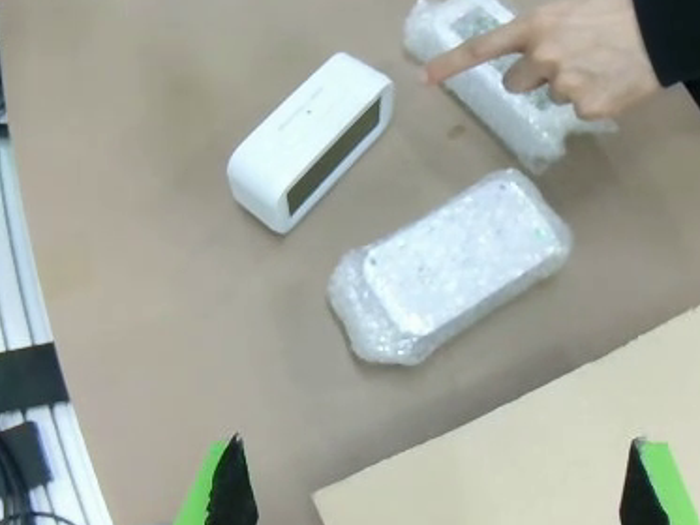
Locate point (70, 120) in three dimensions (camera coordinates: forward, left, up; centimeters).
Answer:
(54.6, 24.2, 12.1)

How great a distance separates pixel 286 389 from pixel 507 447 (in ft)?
0.60

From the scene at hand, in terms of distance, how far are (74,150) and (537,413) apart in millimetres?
420

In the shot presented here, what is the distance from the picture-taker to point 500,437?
34.1 cm

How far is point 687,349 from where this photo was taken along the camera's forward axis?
0.36 metres

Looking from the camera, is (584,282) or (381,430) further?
(584,282)

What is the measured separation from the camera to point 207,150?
1.768 feet

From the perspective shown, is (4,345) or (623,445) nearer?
(623,445)

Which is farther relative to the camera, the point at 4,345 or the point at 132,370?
the point at 4,345

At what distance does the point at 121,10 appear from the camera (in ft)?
1.94

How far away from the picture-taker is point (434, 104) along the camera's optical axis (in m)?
0.56

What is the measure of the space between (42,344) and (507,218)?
44.8 centimetres

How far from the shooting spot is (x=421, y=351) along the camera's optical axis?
445 millimetres

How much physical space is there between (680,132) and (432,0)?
0.26 m

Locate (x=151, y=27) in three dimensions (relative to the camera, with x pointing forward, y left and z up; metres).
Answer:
(0.585, 0.185, 0.215)

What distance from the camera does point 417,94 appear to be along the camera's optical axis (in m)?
0.57

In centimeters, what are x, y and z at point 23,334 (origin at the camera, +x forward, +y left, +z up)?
(62.5, 32.6, -7.1)

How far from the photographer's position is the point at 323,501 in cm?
32.6

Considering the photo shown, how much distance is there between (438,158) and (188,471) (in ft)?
1.01

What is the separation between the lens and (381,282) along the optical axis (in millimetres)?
448

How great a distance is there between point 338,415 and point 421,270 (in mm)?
116

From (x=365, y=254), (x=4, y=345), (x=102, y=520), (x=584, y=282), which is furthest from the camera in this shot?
(x=4, y=345)

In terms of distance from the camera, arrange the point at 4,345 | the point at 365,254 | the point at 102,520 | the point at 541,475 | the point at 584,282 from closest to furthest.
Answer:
the point at 541,475 → the point at 365,254 → the point at 584,282 → the point at 102,520 → the point at 4,345
